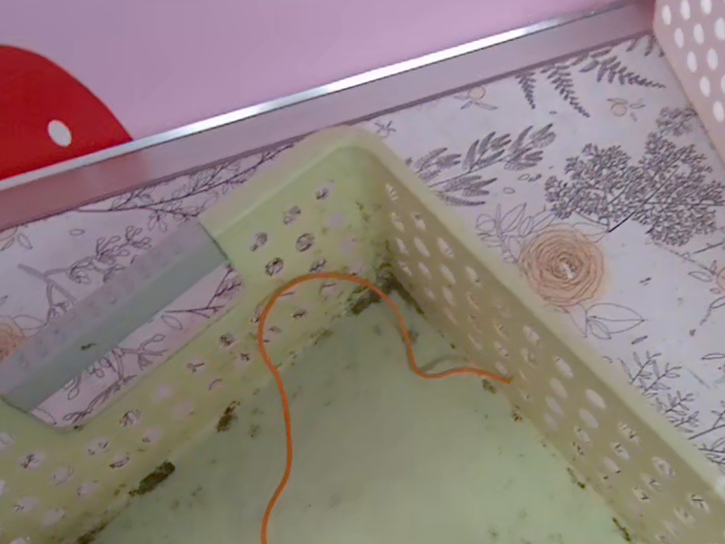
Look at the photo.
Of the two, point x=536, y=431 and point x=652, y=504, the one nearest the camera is point x=652, y=504.
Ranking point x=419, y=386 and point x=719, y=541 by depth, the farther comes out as point x=419, y=386.
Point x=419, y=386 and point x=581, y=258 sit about 9 cm from each other.
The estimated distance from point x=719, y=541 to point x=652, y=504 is 3 cm.
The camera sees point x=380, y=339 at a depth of 32 cm.
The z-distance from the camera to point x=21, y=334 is 36 cm.
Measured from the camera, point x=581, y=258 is 32 cm away.
